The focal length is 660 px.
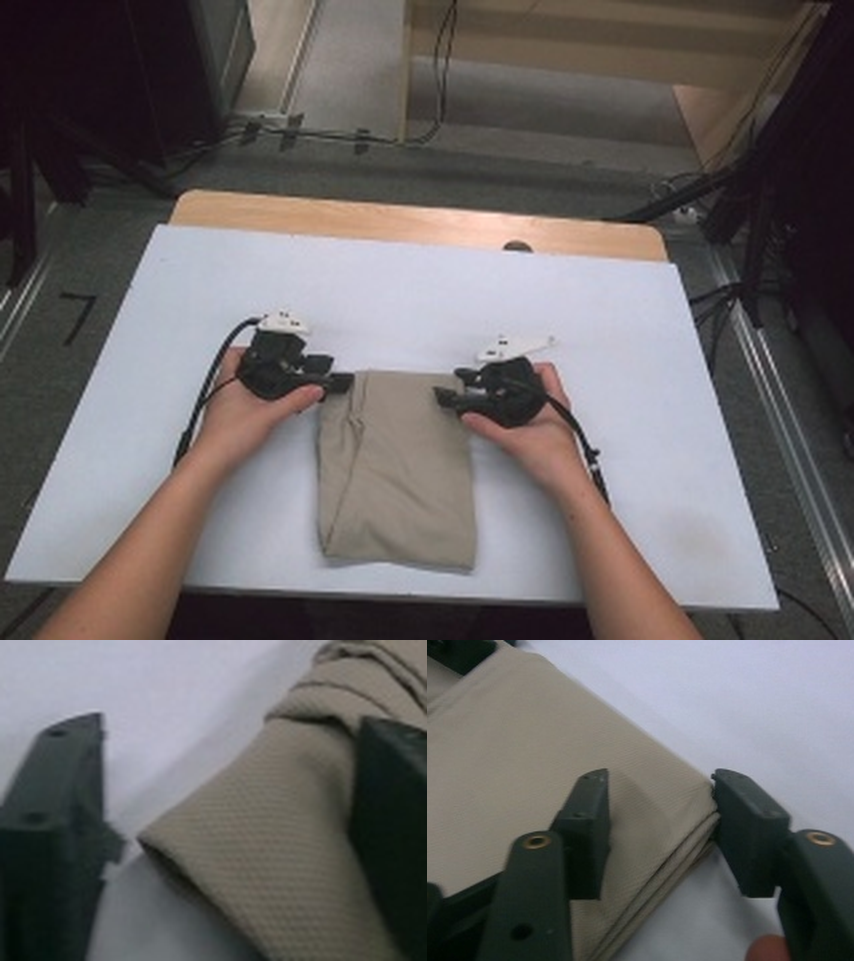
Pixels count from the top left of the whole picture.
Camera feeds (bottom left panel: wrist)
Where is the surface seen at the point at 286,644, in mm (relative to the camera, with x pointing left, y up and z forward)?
(-15, 33, 140)

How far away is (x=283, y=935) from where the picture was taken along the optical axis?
90mm

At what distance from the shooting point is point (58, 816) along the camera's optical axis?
7.1cm

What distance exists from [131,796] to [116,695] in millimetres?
20

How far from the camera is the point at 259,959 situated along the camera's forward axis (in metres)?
0.099

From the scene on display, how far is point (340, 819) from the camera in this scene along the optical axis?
101mm

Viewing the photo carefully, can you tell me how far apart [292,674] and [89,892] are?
72mm

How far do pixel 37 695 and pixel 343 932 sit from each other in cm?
6.7

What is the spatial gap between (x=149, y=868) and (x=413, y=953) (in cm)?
3.8

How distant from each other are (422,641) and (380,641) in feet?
0.048

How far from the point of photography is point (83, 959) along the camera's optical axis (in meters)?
0.081

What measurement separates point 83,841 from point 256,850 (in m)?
0.025

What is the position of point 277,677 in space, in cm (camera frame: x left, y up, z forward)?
(-1.3, 2.5, 13.6)

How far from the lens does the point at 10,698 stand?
115mm

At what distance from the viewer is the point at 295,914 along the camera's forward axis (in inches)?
3.56

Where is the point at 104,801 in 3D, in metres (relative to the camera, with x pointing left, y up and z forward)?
(0.018, 0.000, 0.107)

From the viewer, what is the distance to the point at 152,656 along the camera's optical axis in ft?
0.420

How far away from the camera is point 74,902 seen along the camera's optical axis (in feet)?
0.246
